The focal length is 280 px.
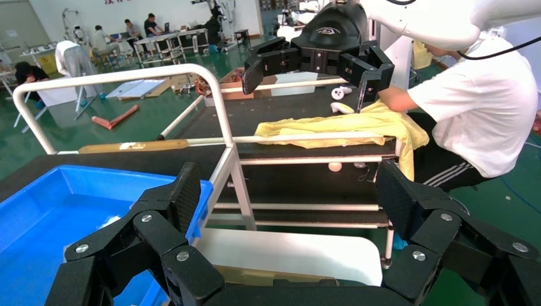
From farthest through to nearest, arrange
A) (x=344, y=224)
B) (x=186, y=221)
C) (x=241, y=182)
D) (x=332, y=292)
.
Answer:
1. (x=344, y=224)
2. (x=241, y=182)
3. (x=186, y=221)
4. (x=332, y=292)

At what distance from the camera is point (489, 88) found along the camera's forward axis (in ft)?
3.149

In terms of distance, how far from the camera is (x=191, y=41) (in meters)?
5.579

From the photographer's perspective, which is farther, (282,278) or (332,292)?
(282,278)

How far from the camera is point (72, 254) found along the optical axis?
3.46 inches

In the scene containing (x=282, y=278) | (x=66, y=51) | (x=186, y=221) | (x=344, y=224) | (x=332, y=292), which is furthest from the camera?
(x=66, y=51)

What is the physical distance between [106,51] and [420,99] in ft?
20.980

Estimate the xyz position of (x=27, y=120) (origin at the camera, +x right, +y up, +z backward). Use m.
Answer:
(-0.720, 0.107, -0.813)

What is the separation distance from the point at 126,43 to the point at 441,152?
632.4 centimetres

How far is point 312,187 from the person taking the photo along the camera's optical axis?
4.644ft

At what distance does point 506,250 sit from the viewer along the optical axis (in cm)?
8.9

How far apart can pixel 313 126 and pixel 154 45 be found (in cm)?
550.7

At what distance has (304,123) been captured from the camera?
1179 millimetres

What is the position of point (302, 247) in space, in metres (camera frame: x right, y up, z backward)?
(0.079, -0.229, -0.695)

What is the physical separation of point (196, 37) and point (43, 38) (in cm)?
302.1

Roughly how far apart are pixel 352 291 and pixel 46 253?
58.3cm

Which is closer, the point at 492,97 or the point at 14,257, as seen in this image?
the point at 14,257

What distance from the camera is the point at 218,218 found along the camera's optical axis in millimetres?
952

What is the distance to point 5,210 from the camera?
47.5 centimetres

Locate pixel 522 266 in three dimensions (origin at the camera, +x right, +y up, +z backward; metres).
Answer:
(0.075, -0.033, -0.083)

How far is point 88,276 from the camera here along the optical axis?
79mm

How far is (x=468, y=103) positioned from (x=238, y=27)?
554.0 centimetres

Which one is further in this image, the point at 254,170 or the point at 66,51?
the point at 66,51
